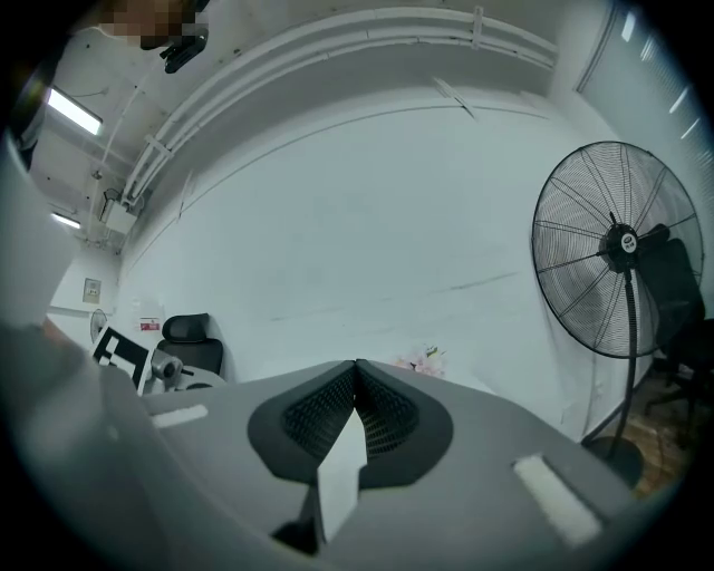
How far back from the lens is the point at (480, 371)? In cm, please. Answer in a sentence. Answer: It's 47.3 cm away.
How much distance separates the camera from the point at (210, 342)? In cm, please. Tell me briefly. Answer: About 66.3 cm.
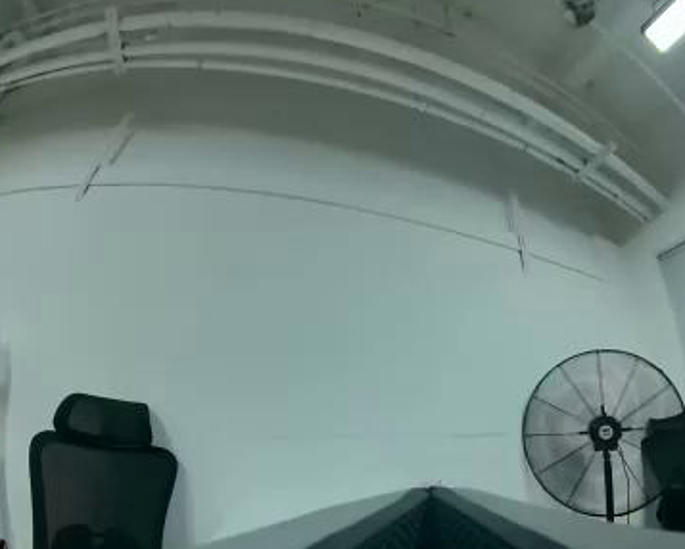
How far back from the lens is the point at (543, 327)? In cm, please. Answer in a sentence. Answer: It's 132.3 cm away.
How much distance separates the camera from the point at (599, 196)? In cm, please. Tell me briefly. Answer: About 221.4 cm.
